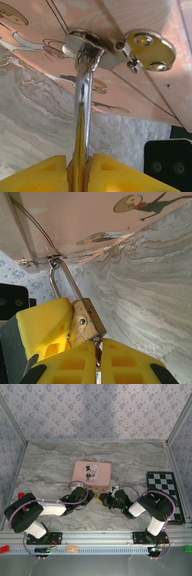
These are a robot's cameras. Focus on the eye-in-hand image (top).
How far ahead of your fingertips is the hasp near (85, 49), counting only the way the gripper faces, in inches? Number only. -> 0.3
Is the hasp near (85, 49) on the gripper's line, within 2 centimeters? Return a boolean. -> false
